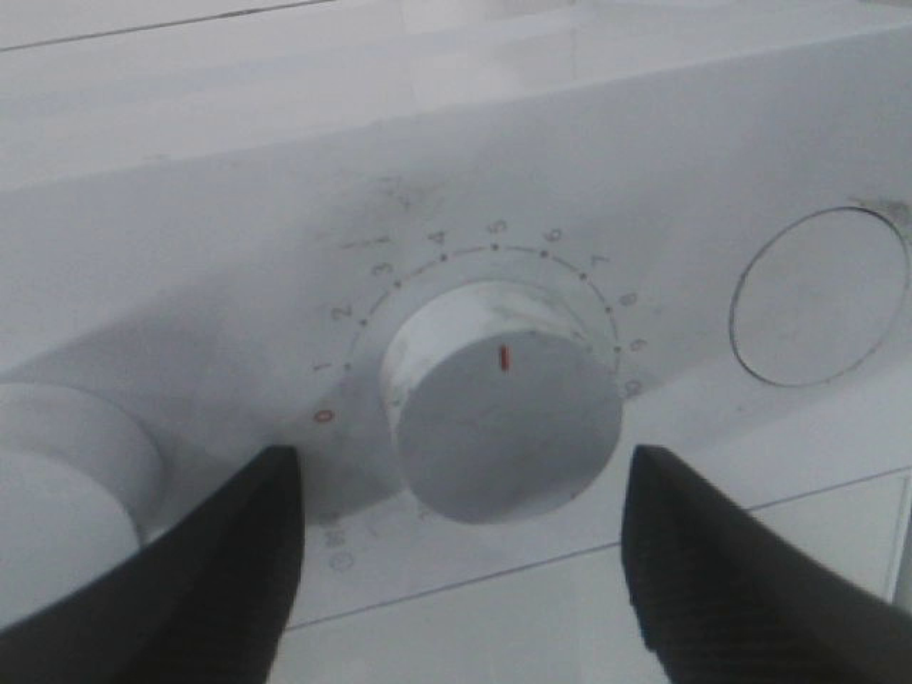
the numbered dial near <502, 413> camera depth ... 4.2in
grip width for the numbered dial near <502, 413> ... 1.4in
